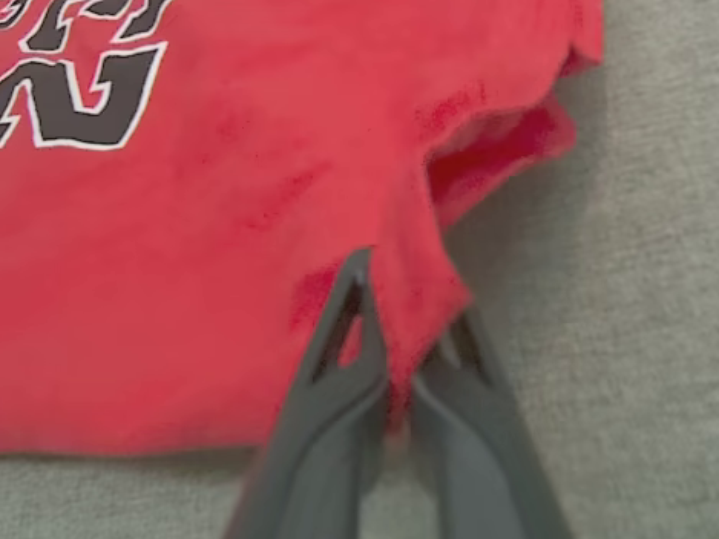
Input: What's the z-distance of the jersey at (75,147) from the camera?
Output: about 22.1 centimetres
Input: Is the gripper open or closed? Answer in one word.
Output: Closed
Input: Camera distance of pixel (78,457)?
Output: about 16.6 centimetres
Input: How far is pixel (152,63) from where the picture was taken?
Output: about 22.7 centimetres
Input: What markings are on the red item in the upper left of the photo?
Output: Dark characters outlined in white
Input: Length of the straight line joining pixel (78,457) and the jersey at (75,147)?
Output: about 9.6 centimetres
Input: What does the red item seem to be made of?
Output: Soft fabric
